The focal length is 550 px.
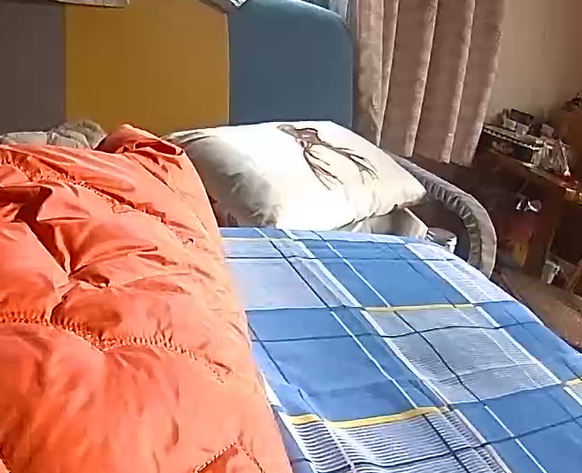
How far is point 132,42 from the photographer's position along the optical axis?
1133mm

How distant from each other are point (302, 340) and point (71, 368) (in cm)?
32.6

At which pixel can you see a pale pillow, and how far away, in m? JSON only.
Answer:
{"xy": [306, 173], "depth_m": 0.991}

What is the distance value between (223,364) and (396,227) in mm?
1041

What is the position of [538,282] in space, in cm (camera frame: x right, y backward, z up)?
(66.6, -135.1, -9.0)

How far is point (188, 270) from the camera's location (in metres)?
0.251

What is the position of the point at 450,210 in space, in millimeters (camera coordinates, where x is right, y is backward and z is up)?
(373, -1236, 69)

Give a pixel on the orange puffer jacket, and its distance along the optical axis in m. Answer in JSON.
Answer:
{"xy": [23, 368], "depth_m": 0.150}

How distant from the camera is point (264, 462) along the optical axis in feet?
0.587

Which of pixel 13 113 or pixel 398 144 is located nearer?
pixel 13 113

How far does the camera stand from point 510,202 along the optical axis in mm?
1823

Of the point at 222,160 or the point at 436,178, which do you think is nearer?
the point at 222,160

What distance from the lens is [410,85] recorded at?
5.256ft

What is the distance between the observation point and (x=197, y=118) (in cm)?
123.6

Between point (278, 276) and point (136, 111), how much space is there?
73.7cm

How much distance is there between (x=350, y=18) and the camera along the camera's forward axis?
1.460 metres

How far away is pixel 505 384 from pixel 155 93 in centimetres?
96.9

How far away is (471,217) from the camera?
114.6 centimetres

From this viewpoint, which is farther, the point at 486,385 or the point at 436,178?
the point at 436,178

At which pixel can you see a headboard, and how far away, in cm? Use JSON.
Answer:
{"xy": [129, 58], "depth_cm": 113.4}
